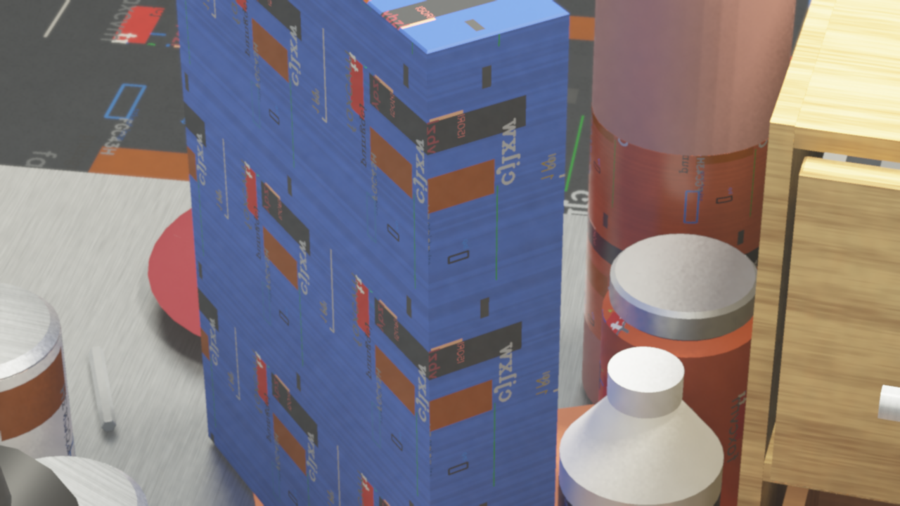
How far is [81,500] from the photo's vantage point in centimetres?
91.4

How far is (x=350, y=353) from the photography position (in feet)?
3.06

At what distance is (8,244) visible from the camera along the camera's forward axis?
126.4 centimetres

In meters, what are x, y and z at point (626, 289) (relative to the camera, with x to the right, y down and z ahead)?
(0.075, 0.015, 1.004)

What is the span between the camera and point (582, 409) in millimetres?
1139

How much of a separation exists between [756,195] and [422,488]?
24.4cm

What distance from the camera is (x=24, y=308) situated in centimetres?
102.1

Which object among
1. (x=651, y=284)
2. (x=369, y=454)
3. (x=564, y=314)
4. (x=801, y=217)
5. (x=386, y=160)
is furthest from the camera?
(x=564, y=314)

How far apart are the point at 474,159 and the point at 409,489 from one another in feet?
0.51

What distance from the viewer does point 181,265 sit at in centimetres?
122.6

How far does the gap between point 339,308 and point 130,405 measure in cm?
24.8

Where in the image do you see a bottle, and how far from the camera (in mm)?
[640,441], 932 mm

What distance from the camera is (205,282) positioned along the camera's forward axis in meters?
1.06

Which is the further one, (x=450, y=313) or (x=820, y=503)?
(x=820, y=503)

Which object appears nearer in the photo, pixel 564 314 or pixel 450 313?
pixel 450 313

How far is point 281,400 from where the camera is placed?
1017 mm

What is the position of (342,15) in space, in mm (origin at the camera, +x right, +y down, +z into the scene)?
(-39, -86, 848)

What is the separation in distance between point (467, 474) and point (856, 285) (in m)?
0.19
